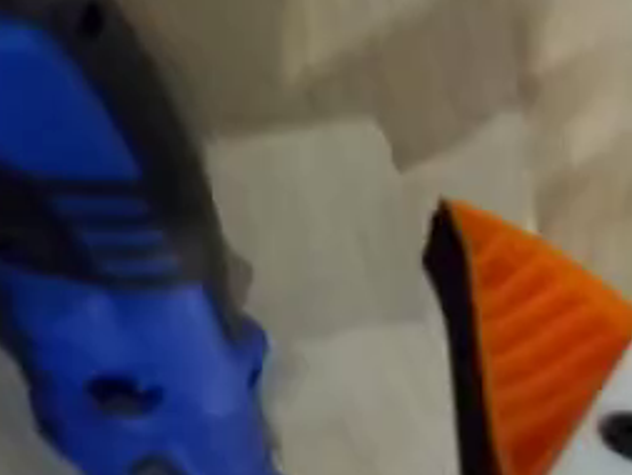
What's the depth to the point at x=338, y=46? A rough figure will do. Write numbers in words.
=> eight inches
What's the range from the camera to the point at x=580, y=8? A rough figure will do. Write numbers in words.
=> eight inches
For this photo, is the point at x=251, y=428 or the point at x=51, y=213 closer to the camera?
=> the point at x=51, y=213
